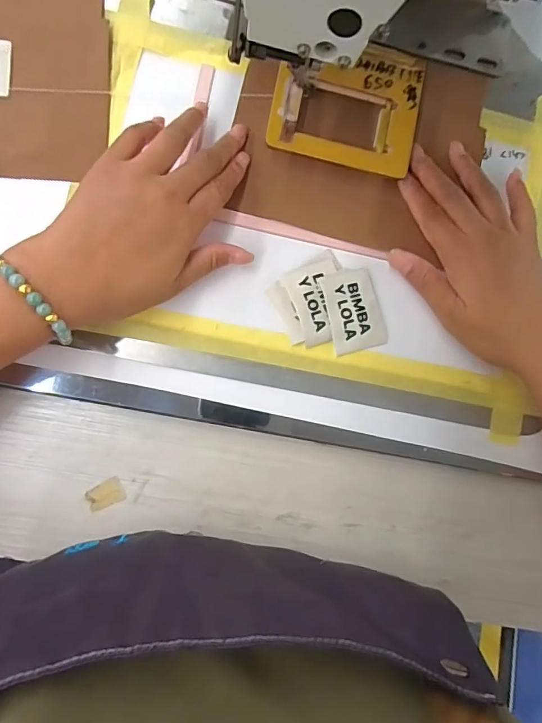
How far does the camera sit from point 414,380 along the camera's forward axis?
1.091 ft

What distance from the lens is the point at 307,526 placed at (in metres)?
0.33

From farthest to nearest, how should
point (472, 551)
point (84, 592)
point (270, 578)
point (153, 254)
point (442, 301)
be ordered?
point (472, 551) → point (442, 301) → point (153, 254) → point (270, 578) → point (84, 592)

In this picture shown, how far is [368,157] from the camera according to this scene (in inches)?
13.10

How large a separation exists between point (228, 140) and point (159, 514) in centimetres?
27.0

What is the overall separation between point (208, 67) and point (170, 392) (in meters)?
0.24

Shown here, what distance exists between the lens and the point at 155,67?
33.3 cm

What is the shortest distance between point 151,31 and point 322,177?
165mm

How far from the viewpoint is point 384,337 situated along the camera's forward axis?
1.097 feet

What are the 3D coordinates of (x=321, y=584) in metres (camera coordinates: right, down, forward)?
(0.027, 0.120, 0.242)

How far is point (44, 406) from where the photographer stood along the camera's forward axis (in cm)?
31.9

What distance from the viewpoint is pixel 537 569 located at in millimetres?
349

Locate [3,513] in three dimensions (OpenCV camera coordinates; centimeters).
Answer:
(-18.6, 10.5, 31.3)

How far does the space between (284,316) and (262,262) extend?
4.3cm

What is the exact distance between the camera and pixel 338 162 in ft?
1.09

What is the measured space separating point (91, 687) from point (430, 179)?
0.36m

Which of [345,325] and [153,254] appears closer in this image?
[153,254]

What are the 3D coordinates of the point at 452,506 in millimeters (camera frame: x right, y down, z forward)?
(140, 112, 348)

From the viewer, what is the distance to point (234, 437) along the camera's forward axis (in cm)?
33.6

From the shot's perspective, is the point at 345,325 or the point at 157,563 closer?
the point at 157,563

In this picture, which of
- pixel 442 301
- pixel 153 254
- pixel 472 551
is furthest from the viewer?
pixel 472 551

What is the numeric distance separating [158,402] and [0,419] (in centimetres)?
11.1

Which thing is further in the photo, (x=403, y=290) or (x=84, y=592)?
(x=403, y=290)
